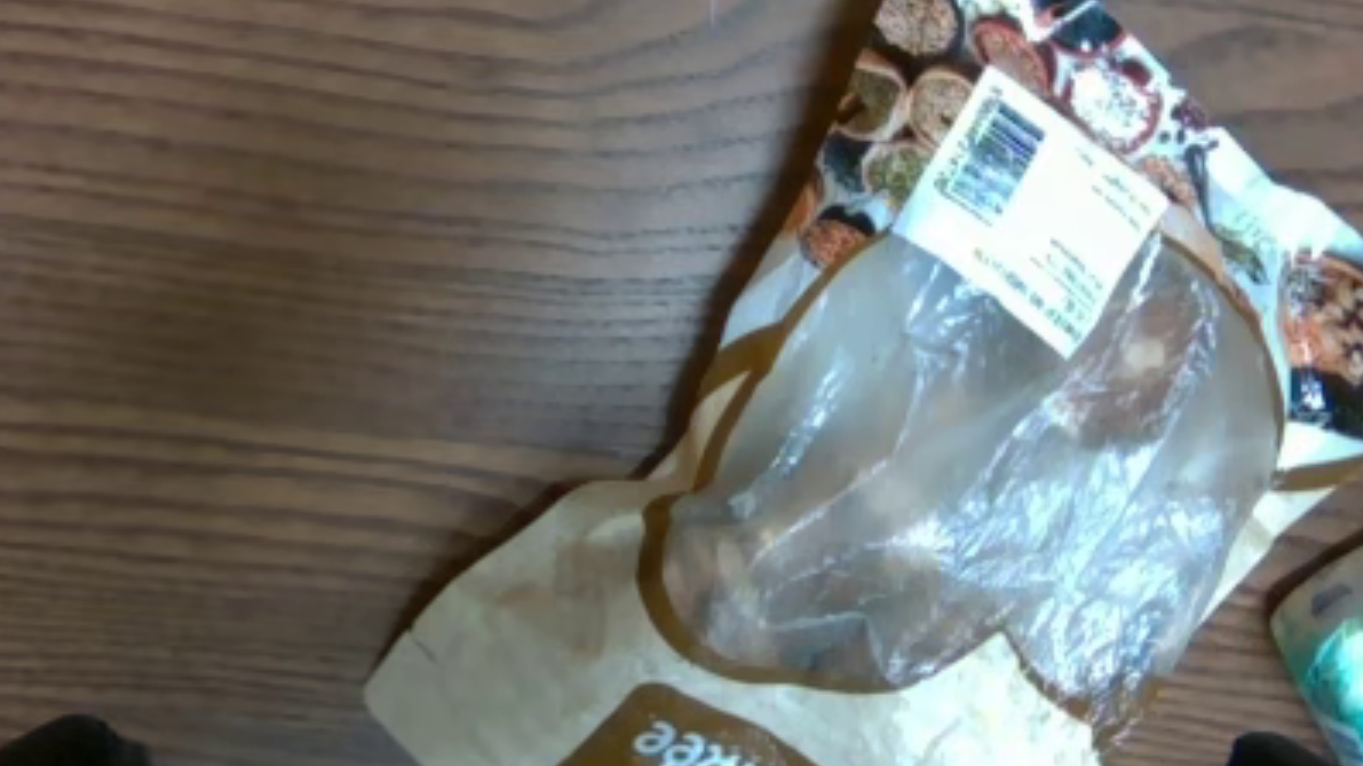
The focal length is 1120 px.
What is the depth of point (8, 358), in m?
0.248
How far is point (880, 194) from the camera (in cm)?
22.1
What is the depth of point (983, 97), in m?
0.220
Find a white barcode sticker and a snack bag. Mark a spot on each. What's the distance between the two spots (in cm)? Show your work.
White barcode sticker: at (1028, 211), depth ≈ 22.0 cm
Snack bag: at (777, 681), depth ≈ 22.4 cm
Offset across the image ≈ 10.6 cm
Depth offset = 22.4 − 22.0 = 0.4 cm
Total distance = √(offset across the image² + depth offset²) = √(10.6² + 0.4²) = 10.6 cm
